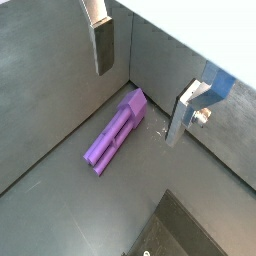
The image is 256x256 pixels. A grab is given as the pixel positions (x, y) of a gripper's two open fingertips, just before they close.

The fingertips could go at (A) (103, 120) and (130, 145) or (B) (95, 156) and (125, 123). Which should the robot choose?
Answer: A

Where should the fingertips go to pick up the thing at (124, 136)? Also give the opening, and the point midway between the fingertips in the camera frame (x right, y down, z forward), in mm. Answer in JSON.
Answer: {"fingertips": [[105, 122], [127, 143]], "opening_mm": 61, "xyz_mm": [-19, 6, 328]}

